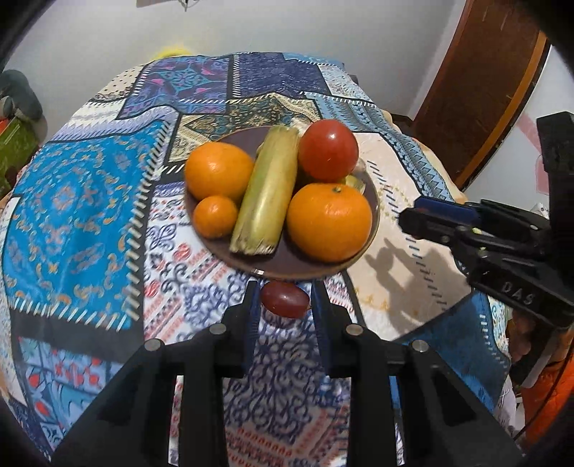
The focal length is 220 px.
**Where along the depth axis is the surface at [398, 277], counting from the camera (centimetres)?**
Roughly 19.2 centimetres.

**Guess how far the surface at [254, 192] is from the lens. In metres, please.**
Roughly 0.157 metres.

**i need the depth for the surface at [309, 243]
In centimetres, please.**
Roughly 15.6 centimetres.

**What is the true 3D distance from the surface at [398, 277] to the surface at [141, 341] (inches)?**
Roughly 9.0 inches.

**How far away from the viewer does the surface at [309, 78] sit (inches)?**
Roughly 15.9 inches.

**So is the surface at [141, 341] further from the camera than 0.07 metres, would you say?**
Yes.

